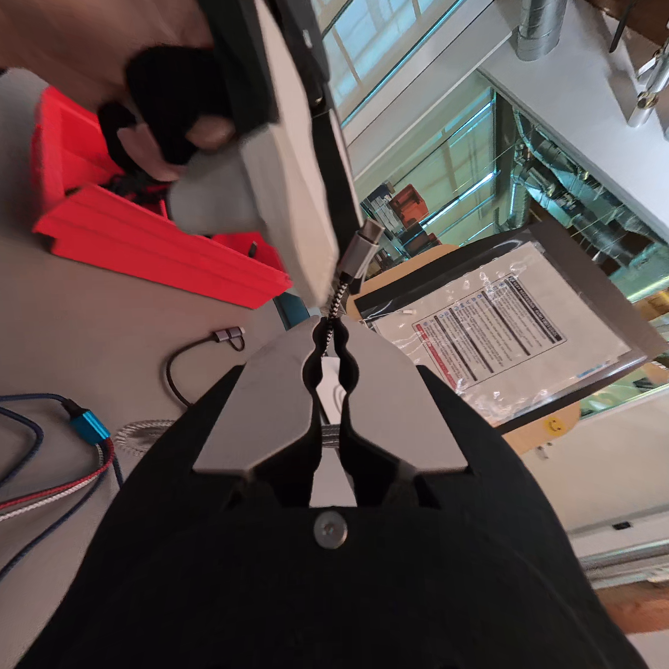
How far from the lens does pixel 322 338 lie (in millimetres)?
125

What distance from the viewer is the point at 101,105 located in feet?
0.435

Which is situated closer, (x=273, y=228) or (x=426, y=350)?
(x=273, y=228)

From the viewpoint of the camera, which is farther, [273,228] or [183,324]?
[183,324]

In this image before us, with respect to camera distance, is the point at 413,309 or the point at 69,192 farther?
the point at 413,309

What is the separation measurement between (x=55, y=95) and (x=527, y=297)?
659 millimetres

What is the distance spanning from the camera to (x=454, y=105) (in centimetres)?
294.4

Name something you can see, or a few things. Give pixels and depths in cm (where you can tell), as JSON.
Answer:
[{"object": "red bin", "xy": [145, 246], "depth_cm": 29.6}, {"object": "grey table", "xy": [90, 325], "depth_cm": 26.8}, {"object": "blue plug", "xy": [89, 429], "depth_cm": 21.4}, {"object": "cable connector", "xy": [228, 335]}]

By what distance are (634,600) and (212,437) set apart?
3.181m

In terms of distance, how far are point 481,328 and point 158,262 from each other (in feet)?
1.482

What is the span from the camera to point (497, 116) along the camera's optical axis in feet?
12.461

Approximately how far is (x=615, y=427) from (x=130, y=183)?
168.60 inches

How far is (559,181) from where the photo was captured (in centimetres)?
337.5

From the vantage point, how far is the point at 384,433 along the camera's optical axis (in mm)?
72

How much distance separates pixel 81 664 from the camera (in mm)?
37

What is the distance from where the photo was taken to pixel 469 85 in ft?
9.309

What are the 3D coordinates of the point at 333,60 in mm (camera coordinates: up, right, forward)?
(2445, -11, 2504)

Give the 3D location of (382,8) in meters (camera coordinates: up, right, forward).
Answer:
(2.727, 0.403, 2.345)
